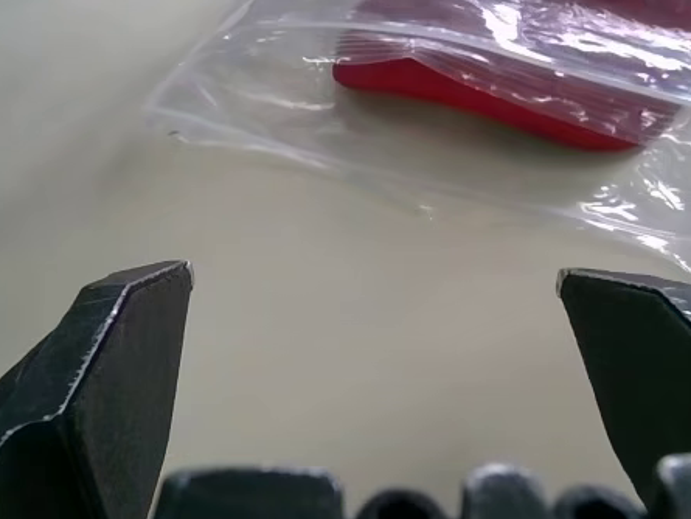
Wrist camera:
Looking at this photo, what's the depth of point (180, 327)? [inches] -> 3.8 in
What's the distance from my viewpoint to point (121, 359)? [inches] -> 2.7 in
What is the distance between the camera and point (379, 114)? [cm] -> 23.9 cm
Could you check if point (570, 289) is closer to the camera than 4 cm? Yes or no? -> no
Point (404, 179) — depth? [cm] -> 21.4 cm
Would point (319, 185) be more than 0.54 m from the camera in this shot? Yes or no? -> no
